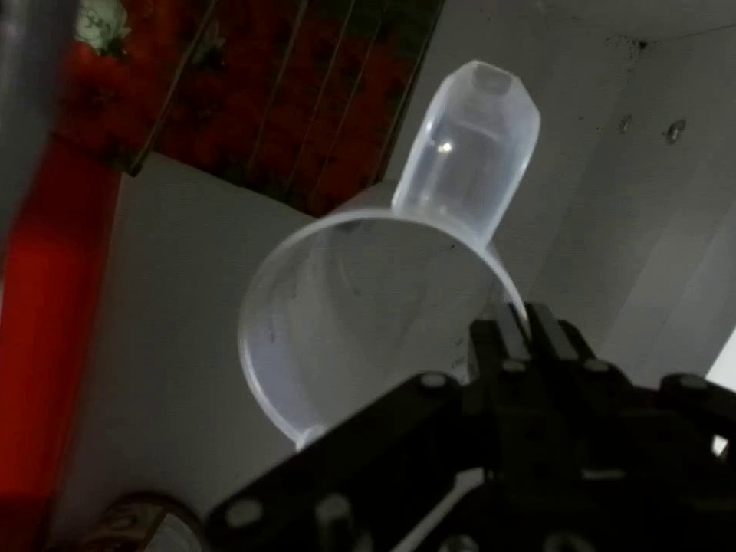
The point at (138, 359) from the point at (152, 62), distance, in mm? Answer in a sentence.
The vector from the point at (138, 359) to the point at (152, 62) has a length of 190mm.
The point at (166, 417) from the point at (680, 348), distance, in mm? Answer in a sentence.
The vector from the point at (166, 417) to the point at (680, 348) has a length of 338mm.
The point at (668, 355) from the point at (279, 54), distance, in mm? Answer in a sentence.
The vector from the point at (668, 355) to the point at (279, 54) has a length of 243mm.
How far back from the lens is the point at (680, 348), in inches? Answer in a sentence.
Looking through the camera, the point at (680, 348) is about 6.4in away.
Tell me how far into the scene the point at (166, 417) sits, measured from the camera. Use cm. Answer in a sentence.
The distance from the camera to the point at (166, 417) is 39.8cm.
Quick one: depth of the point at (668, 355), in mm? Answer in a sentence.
The point at (668, 355) has a depth from the camera of 165mm.
